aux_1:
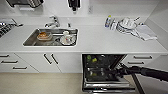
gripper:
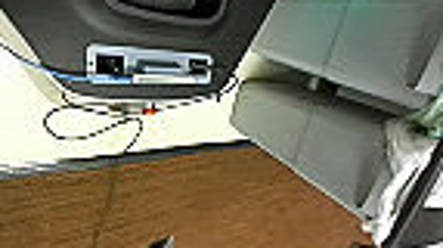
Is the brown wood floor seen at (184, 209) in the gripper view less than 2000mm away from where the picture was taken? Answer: yes
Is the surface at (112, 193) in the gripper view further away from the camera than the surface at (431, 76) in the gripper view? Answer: yes
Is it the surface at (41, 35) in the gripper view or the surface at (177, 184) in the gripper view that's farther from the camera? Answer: the surface at (177, 184) in the gripper view
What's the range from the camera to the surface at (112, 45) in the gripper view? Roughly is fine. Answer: around 406mm
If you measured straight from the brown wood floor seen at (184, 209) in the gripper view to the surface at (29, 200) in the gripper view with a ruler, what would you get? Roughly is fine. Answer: around 539mm
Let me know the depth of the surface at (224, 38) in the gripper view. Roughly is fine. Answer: around 529mm
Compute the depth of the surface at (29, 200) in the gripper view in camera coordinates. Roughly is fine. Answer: around 756mm
